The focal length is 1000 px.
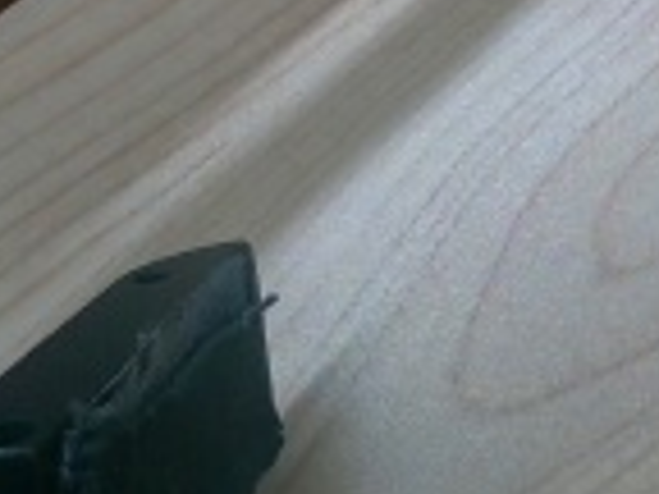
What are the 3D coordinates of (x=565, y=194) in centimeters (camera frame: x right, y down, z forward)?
(2.7, -0.6, 11.2)

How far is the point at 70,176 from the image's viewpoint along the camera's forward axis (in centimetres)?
12.7

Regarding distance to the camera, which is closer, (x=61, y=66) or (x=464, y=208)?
(x=464, y=208)

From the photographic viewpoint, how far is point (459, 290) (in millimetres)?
109

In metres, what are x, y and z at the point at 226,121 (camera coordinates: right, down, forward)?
(-0.011, -0.015, 0.126)

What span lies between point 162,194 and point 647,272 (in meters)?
0.056

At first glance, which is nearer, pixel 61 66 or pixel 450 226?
pixel 450 226

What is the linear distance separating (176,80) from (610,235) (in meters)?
0.057

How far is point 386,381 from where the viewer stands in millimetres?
105

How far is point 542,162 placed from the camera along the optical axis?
114 mm

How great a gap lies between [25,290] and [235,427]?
0.042 meters

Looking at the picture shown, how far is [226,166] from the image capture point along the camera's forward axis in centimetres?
12.3

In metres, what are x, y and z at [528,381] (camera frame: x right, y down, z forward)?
(0.021, 0.014, 0.102)

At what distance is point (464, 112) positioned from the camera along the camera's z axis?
0.394 feet

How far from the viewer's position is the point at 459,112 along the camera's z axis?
12.0 cm

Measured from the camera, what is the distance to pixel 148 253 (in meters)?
0.120

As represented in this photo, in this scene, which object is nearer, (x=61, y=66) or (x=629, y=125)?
(x=629, y=125)

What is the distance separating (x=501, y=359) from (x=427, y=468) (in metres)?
0.014

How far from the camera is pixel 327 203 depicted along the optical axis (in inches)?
4.63

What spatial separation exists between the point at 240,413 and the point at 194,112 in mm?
50

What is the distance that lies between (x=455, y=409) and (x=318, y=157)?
3.6 cm
